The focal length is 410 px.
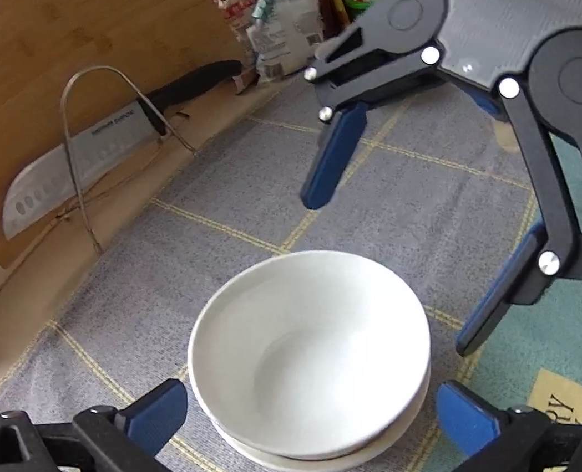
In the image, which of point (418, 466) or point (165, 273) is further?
point (165, 273)

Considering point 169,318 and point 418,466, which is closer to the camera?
point 418,466

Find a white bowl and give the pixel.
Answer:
(309, 353)

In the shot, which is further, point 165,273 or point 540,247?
point 165,273

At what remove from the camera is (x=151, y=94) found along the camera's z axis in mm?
372

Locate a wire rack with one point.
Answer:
(66,130)

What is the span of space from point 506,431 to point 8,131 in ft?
1.280

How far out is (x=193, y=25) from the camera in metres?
0.412

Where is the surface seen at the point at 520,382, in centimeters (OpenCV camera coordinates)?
(13.3, 8.2, 20.2)

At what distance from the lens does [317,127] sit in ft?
1.376

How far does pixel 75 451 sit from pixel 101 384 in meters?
0.204

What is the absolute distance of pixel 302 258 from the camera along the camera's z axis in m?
0.214

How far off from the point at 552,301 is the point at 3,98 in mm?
457

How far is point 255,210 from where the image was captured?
35.0 cm

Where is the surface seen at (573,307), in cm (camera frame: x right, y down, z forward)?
(18.6, 4.2, 22.4)

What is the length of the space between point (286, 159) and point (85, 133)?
190mm

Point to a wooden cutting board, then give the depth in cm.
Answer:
(40, 81), 30.7 cm

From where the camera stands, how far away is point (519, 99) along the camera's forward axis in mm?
121

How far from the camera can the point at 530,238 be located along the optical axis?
11.7 centimetres

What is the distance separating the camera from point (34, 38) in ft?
0.969
